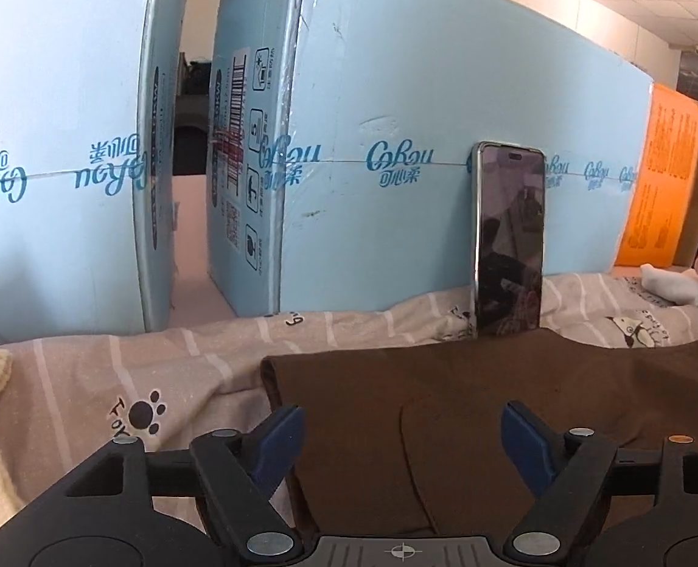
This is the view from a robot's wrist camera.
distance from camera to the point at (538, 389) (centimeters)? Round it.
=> The camera is 25 cm from the point at (538, 389).
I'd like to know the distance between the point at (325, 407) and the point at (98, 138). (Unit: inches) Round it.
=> Roughly 8 in.
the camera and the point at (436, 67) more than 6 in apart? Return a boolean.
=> true
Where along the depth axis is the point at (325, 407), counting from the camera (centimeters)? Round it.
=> Maybe 21 cm.
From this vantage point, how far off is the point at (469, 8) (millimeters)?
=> I'd say 272 mm.
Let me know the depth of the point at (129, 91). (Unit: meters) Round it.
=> Maybe 0.21 m.
